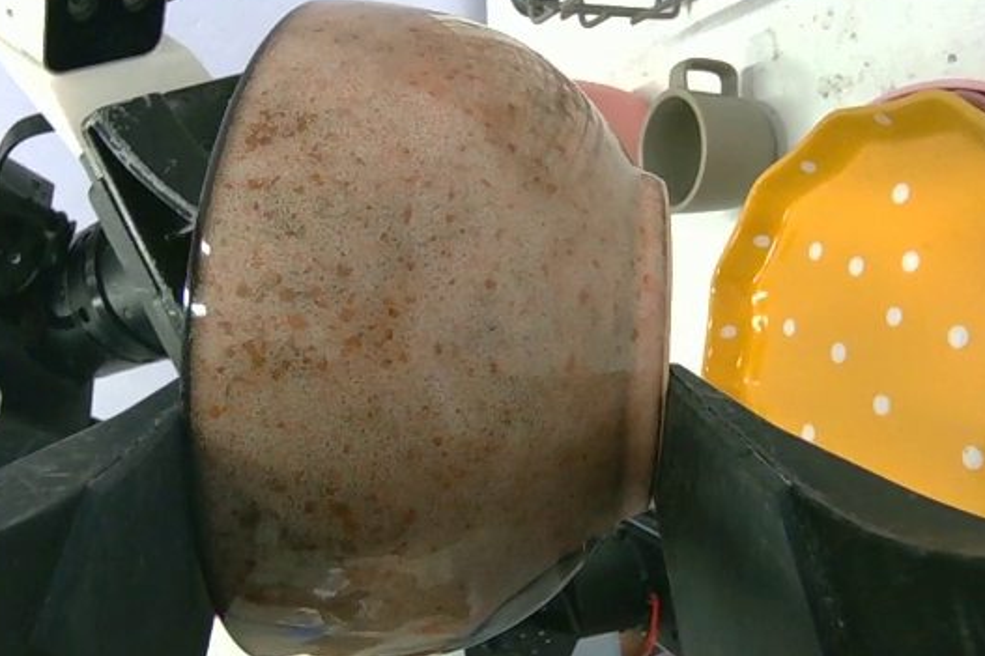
Question: Fingers closer to the terracotta bowl at pixel [427, 294] or the handle? Tell me briefly.
Answer: It's the terracotta bowl that's closer.

Question: how far left-right is the scalloped orange white-dotted plate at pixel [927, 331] relative to the hand
In inches, please. Roughly is fine. Reply in plain English.
Answer: For the scalloped orange white-dotted plate: 7 inches to the right.

Question: Distance the end effector must still advance to draw even with the scalloped orange white-dotted plate? In inches, please. Roughly is fine. Tell me briefly.
Answer: Close to 3 inches.

